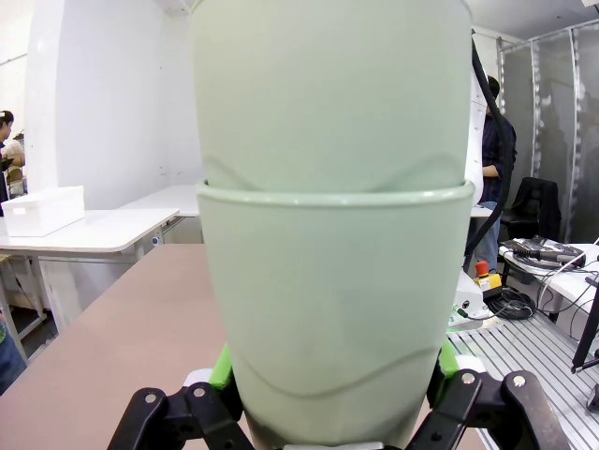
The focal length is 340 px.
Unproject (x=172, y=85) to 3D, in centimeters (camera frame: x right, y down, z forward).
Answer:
(-129.1, -146.0, 301.7)

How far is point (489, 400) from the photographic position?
8.2 cm

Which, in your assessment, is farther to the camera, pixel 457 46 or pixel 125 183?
pixel 125 183

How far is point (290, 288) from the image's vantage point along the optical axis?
0.073 meters

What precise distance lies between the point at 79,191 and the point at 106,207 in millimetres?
876

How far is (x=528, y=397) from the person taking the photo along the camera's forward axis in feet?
0.242

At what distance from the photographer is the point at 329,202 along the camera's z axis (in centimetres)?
6.5

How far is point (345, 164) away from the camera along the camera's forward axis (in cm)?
6.5

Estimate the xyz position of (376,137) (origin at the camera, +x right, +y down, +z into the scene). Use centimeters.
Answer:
(1.5, -1.8, 6.4)

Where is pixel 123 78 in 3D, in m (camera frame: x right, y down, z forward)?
(-1.368, -1.175, 2.166)

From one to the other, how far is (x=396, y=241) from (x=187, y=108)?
3.492 metres

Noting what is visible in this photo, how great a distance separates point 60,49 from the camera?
1.374 m

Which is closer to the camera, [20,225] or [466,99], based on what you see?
[466,99]

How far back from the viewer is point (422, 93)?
0.062m

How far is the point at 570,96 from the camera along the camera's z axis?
228.3cm

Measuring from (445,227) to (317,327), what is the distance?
0.037 metres

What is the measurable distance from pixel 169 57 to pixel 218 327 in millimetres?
3275

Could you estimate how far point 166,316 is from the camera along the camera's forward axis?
0.557 meters

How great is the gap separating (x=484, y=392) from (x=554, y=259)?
3.612 ft

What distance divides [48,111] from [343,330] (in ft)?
6.870

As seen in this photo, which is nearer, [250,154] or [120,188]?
[250,154]

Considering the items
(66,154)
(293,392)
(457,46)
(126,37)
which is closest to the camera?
(457,46)

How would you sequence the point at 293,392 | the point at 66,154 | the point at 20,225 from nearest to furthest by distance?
the point at 293,392
the point at 20,225
the point at 66,154
